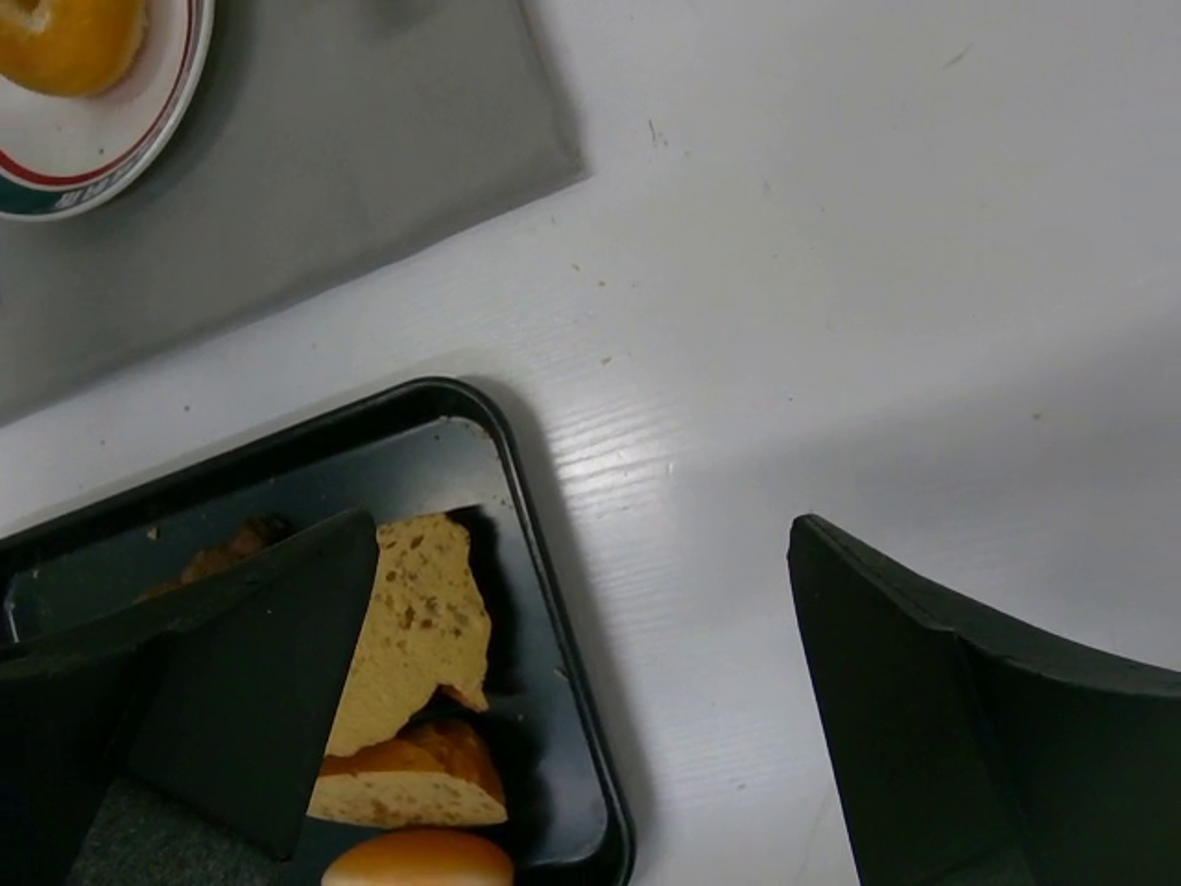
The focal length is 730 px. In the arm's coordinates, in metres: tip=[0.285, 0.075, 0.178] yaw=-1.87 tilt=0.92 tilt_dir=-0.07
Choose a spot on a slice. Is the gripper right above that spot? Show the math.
Slice: pixel (429, 776)
Spot straight below the gripper: (704, 491)
Offset right in the image ≈ -0.102 m
Offset up in the image ≈ -0.113 m
Image right, in the arm's axes = (cos(yaw), sin(yaw)) = (cos(-1.87), sin(-1.87)) = (-0.295, -0.956)
Image up, in the arm's axes = (-sin(yaw), cos(yaw)) = (0.956, -0.295)
Move = offset right × image right + offset up × image up = -0.102 × (-0.295, -0.956) + (-0.113) × (0.956, -0.295) = (-0.078, 0.131) m
New position = tip + move = (0.285, 0.075) + (-0.078, 0.131) = (0.207, 0.206) m
Distance to move = √((-0.078)² + 0.131²) = 0.152 m
Lined up (within 0.02 m)? 0.152 ≥ 0.02, so no
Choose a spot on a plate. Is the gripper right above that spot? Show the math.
Plate: pixel (71, 152)
Spot straight below the gripper: (704, 491)
Offset right in the image ≈ -0.328 m
Offset up in the image ≈ 0.171 m
Image right, in the arm's axes = (cos(yaw), sin(yaw)) = (cos(-1.87), sin(-1.87)) = (-0.295, -0.956)
Image up, in the arm's axes = (-sin(yaw), cos(yaw)) = (0.956, -0.295)
Move = offset right × image right + offset up × image up = -0.328 × (-0.295, -0.956) + 0.171 × (0.956, -0.295) = (0.260, 0.263) m
New position = tip + move = (0.285, 0.075) + (0.260, 0.263) = (0.545, 0.338) m
Distance to move = √(0.260² + 0.263²) = 0.370 m
Lined up (within 0.02 m)? 0.370 ≥ 0.02, so no
